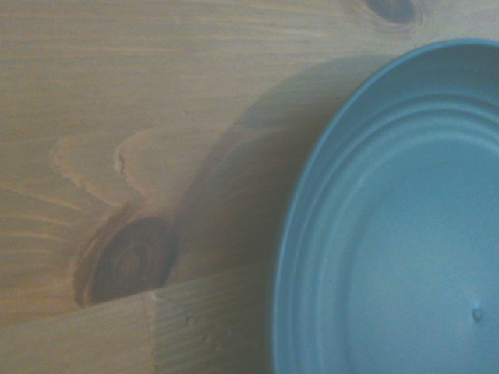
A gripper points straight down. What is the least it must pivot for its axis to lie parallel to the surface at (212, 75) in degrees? 90°
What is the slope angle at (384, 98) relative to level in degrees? 48°
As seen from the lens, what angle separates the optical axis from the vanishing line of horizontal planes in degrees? 64°
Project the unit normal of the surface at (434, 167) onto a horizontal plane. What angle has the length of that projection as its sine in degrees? 11°
